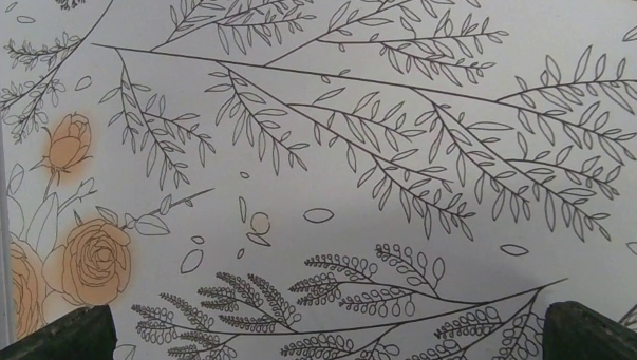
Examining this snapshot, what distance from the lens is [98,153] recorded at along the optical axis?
5.61 inches

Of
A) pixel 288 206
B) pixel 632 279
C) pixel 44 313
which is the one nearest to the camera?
pixel 632 279

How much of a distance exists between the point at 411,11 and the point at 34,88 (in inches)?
5.03

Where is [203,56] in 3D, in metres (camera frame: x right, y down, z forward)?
(-0.034, -0.037, 0.134)

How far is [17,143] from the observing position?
0.154 m

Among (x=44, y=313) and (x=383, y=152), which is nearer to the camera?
(x=383, y=152)

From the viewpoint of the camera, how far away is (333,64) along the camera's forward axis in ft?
0.397

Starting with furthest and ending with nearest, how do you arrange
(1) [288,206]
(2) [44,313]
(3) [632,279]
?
1. (2) [44,313]
2. (1) [288,206]
3. (3) [632,279]

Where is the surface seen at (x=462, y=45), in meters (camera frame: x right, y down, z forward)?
(0.035, -0.033, 0.111)

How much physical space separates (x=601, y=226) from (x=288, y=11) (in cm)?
9.4

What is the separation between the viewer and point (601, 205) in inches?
3.88

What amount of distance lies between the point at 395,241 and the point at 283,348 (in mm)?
40

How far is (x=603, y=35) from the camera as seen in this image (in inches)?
3.99

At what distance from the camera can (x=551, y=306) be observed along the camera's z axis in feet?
0.300

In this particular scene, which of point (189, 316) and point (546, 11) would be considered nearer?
point (546, 11)

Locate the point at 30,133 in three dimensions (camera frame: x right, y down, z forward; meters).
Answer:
(-0.098, -0.016, 0.153)

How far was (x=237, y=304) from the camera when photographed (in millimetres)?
123

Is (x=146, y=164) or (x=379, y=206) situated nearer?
(x=379, y=206)

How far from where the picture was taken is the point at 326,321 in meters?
0.115

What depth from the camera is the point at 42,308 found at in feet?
0.471

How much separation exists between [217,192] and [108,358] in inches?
1.94

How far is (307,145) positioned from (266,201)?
0.019 metres

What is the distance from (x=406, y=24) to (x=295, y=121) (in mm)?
38
